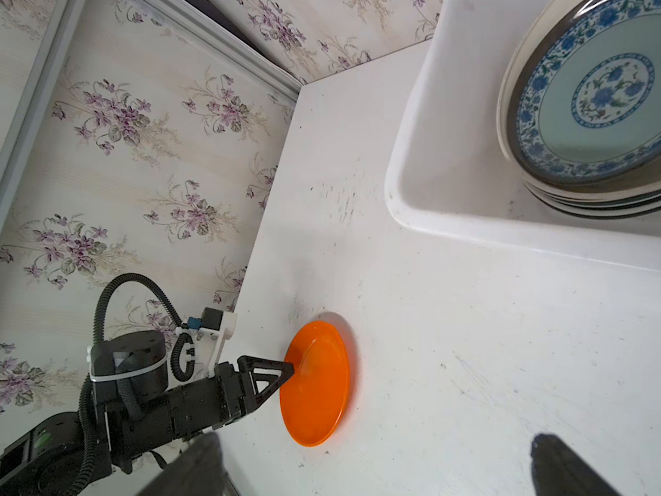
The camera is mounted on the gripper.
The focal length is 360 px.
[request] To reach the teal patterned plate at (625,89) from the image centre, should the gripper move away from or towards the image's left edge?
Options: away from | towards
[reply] away from
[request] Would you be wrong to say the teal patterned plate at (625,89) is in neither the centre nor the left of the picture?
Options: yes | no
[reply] no
